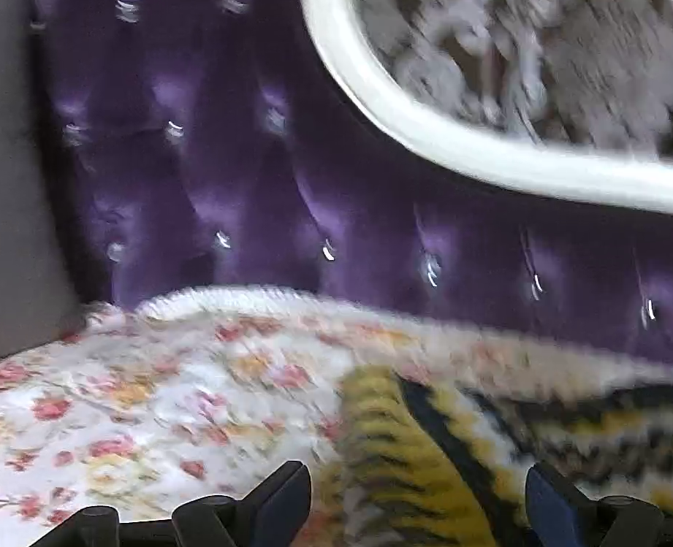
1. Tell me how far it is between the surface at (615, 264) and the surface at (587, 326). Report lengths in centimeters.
5.8 centimeters
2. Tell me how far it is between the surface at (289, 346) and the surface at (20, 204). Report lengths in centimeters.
23.9 centimeters
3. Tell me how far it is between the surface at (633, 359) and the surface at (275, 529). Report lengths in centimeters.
39.3 centimeters
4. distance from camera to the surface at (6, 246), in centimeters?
35.4 centimeters
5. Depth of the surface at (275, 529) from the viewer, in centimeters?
11.2 centimeters
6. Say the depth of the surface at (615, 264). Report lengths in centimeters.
40.8 centimeters
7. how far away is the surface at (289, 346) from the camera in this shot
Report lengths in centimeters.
40.6 centimeters
